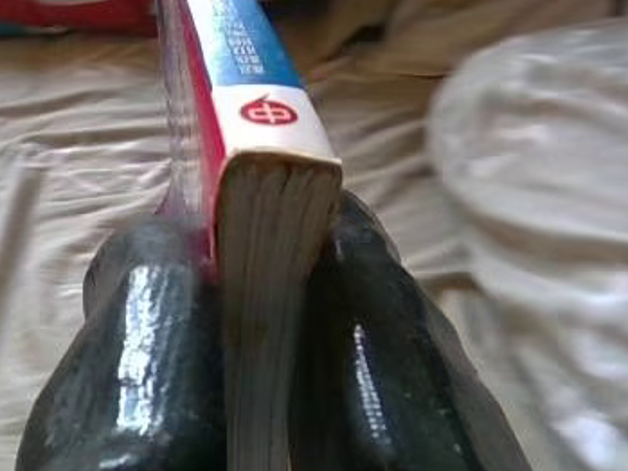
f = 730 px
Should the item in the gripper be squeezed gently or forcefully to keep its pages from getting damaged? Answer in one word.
Gently

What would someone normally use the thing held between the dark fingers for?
Reading

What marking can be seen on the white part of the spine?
There is a red emblem with a white symbol inside it.

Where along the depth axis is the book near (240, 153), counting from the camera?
0.066m.

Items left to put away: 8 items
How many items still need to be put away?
8 items

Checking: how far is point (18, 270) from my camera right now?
0.591m.

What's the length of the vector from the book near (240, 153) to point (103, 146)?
0.687m.

